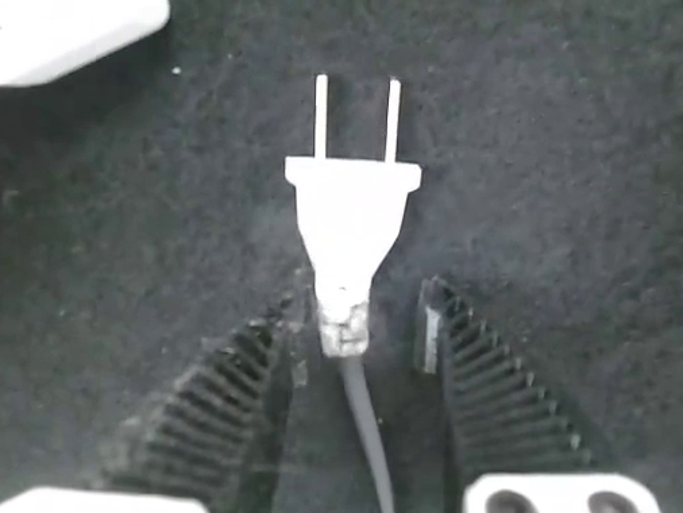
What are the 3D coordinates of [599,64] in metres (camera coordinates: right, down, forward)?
(0.048, -0.036, 0.110)

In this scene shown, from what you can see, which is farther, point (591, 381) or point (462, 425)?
point (591, 381)

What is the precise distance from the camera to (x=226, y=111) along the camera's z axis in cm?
11.4

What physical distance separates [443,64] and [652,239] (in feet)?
0.182

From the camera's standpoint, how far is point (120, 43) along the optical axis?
0.100m

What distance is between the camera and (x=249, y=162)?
11.7 cm

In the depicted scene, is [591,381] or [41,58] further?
[591,381]

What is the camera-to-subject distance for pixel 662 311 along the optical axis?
0.416 feet

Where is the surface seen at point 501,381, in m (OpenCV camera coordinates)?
(0.025, 0.020, 0.098)

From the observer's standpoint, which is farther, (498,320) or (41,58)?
(498,320)

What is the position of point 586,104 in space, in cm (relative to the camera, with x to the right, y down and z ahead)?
(4.6, -2.9, 11.3)

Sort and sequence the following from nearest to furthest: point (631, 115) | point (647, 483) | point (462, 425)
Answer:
point (462, 425) → point (631, 115) → point (647, 483)

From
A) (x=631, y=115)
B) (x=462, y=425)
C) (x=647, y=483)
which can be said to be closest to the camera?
(x=462, y=425)

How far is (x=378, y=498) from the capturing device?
143mm

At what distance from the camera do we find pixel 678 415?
135 millimetres

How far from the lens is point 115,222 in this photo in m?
0.121

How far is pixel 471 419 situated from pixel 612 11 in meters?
0.076

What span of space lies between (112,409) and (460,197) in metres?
0.085

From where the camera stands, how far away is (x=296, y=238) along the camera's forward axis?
0.400ft

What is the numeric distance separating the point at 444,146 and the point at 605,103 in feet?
0.102

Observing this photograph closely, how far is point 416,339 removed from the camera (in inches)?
4.96

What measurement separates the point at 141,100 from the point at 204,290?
0.039 meters

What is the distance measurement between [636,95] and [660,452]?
81mm
